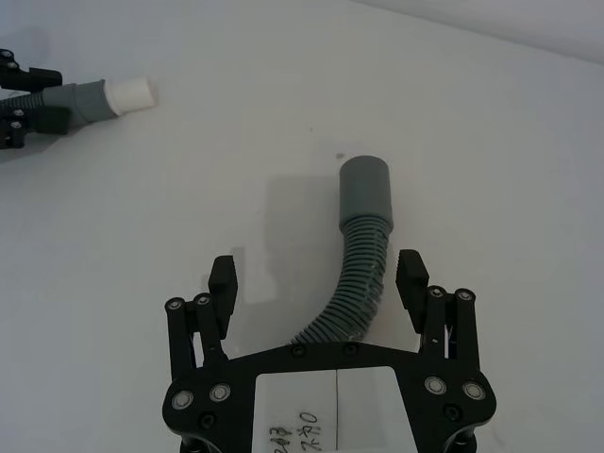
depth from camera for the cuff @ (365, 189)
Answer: about 17.2 cm
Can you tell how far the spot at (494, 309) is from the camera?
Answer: about 17.0 cm
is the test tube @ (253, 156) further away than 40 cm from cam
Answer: not in this picture
